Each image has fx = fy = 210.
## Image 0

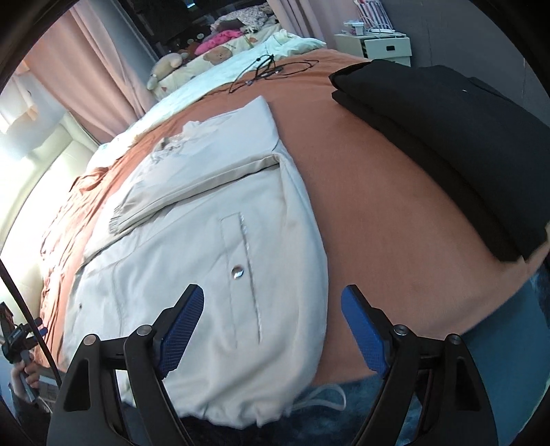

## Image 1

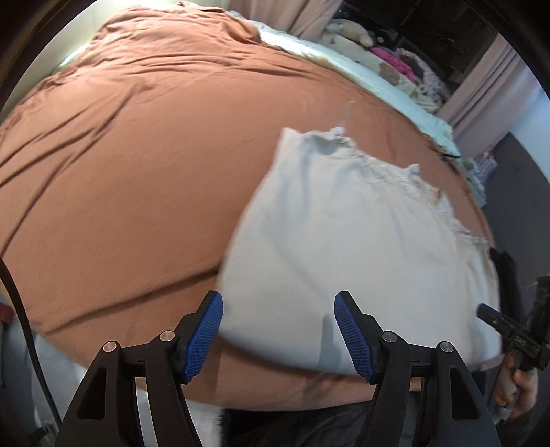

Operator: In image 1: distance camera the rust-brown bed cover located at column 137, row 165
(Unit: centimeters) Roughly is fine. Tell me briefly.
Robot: The depth is 18 cm.
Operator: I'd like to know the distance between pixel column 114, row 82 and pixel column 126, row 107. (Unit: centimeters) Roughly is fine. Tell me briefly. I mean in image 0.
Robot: Somewhere around 27 cm.
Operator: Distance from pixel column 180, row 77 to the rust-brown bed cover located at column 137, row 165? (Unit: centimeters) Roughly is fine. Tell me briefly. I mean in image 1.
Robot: They're about 28 cm apart.
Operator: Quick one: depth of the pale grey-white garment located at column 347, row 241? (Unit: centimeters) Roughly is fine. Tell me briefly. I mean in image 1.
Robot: It's 20 cm away.
